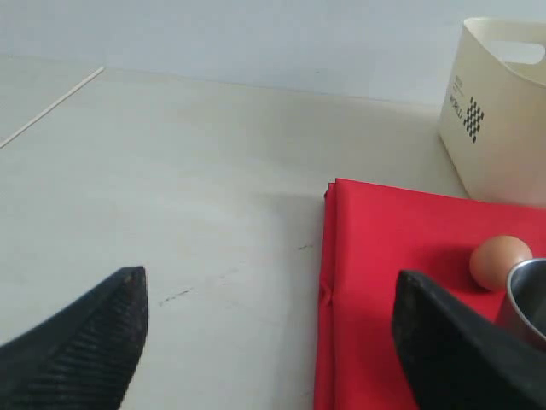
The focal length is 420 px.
Q1. So how far away from us is the surface at (164, 166) in this picture in meters? Answer in a sentence.
A1. From the viewpoint of this photo, the surface at (164, 166) is 0.481 metres away.

Q2. what is the distance from camera to the surface at (351, 44) minus the distance to the surface at (215, 354)
Measure in meters. Answer in a sentence.
A2. Taking the surface at (215, 354) as the reference, the surface at (351, 44) is farther away by 0.334 metres.

Q3. Estimate the camera's range to the surface at (36, 300). Measure in meters. Answer in a sentence.
A3. From the lens, the surface at (36, 300) is about 0.324 metres away.

Q4. Tell me how far into the scene the surface at (172, 150) sits, measured from the camera. Measure in meters. Answer in a sentence.
A4. The surface at (172, 150) has a depth from the camera of 0.512 metres.

Q5. How far is the surface at (31, 142) from where the picture was taken in meters? Answer in a sentence.
A5. From the lens, the surface at (31, 142) is about 0.509 metres away.

Q6. Tell me the distance from the viewpoint to the surface at (212, 289). Measure in meters. Answer in a sentence.
A6. The distance from the camera to the surface at (212, 289) is 0.341 metres.

Q7. What's the as-the-crow-flies distance from the surface at (172, 150) to the surface at (164, 166) in meters? Answer in a sentence.
A7. Measured in 3D, the distance from the surface at (172, 150) to the surface at (164, 166) is 0.037 metres.

